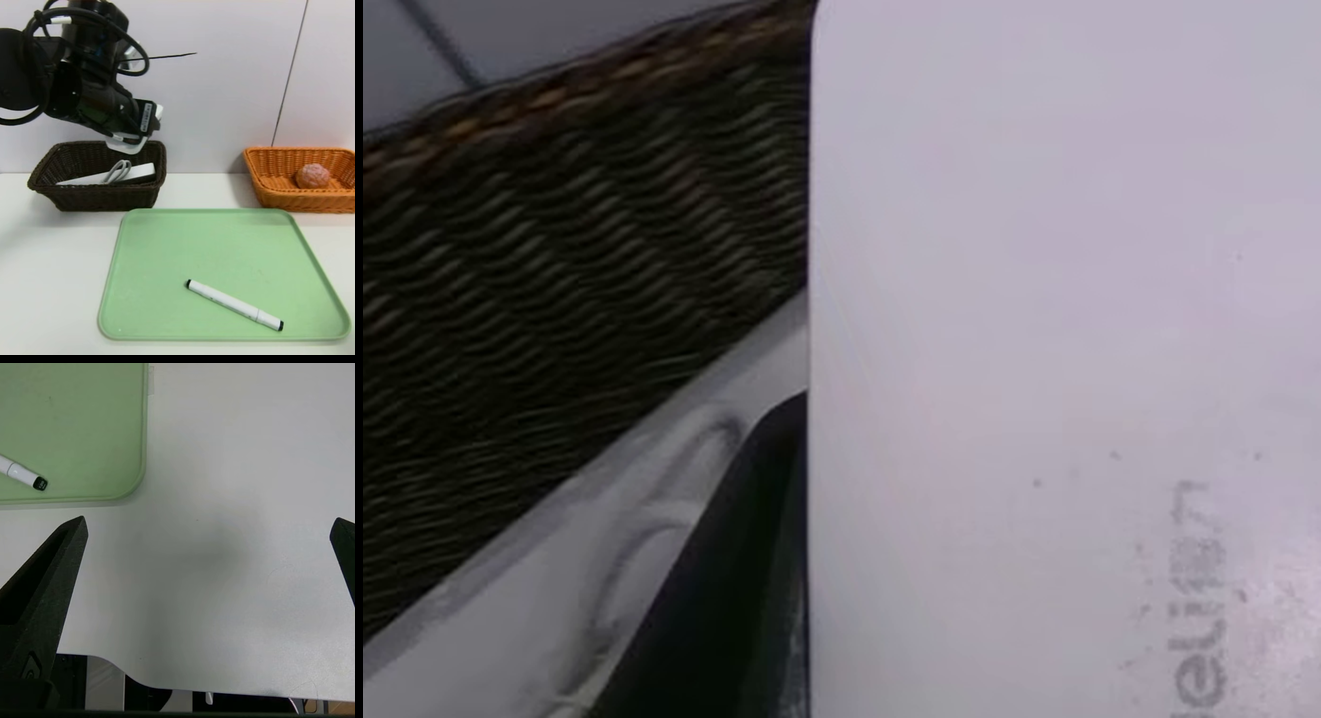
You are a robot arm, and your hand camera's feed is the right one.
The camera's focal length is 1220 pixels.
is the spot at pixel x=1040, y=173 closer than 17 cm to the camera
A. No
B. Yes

B

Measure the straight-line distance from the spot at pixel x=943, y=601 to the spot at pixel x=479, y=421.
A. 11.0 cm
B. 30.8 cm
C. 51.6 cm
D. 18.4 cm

B

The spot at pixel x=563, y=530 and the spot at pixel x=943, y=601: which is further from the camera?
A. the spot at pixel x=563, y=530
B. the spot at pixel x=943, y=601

A

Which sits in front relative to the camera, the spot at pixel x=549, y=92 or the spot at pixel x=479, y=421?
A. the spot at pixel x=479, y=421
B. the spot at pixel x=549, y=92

B

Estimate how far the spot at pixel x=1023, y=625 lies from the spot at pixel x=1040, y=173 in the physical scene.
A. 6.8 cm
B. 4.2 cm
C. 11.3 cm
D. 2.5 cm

B

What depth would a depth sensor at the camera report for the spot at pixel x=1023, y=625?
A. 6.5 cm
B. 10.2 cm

B

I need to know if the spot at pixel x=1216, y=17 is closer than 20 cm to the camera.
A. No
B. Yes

B

